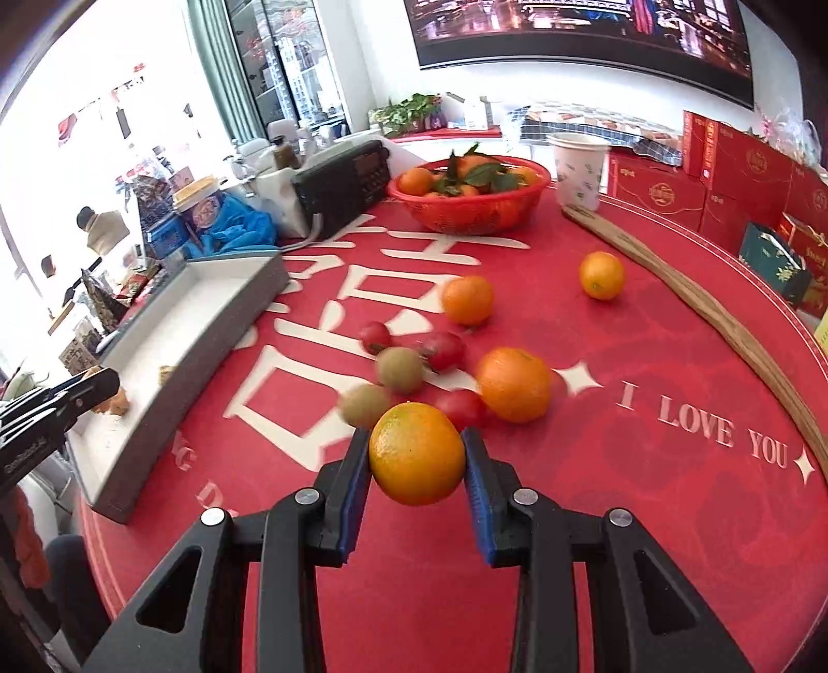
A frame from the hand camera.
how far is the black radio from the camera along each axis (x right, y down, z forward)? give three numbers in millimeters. (-90, -206, 344)
